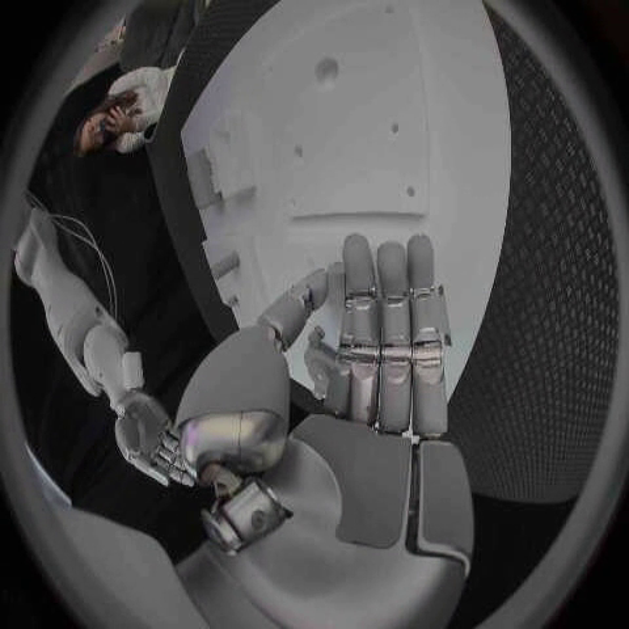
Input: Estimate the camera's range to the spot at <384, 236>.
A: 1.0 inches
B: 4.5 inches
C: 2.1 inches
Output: B
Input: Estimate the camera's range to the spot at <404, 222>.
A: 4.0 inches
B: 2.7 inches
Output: A
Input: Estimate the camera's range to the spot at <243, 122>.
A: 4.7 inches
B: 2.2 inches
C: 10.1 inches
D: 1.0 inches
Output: A
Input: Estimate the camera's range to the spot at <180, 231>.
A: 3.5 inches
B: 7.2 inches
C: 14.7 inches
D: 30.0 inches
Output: C
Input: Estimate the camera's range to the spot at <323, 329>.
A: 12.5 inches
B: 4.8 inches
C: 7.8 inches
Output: C
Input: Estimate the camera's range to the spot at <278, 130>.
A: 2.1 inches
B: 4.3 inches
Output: B
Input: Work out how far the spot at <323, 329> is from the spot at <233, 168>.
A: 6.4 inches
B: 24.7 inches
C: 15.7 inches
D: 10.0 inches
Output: A
